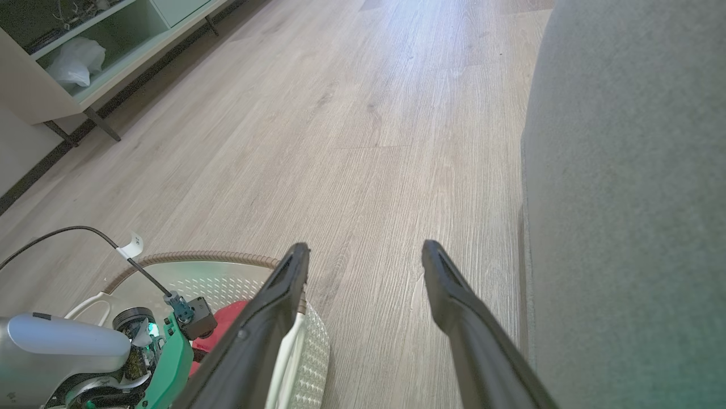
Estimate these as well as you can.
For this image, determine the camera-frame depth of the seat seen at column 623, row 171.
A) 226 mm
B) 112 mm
B) 112 mm
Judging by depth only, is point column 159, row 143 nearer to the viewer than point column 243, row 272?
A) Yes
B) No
B) No
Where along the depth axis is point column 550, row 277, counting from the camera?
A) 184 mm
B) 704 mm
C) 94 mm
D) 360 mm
A) 184 mm
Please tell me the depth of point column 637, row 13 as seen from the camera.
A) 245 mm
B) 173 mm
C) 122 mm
C) 122 mm
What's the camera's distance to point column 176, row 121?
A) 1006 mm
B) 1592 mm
A) 1006 mm
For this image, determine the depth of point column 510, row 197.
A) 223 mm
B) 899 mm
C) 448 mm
C) 448 mm
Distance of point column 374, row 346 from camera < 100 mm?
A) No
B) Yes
A) No
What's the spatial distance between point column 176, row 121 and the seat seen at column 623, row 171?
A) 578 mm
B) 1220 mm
B) 1220 mm
